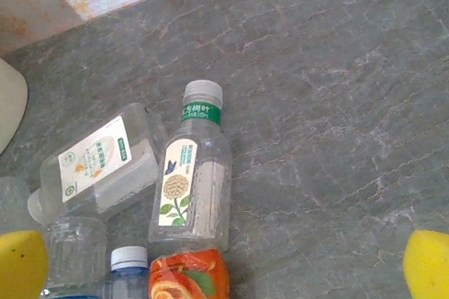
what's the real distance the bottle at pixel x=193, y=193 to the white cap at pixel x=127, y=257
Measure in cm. Estimated: 8.6 centimeters.
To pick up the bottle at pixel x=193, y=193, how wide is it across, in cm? Something like 6.4 centimeters.
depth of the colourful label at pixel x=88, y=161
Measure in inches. It's 14.6 inches away.
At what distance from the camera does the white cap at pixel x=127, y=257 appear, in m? I'd estimate 0.312 meters.
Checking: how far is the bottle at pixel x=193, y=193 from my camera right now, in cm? Its depth is about 29.6 centimeters.
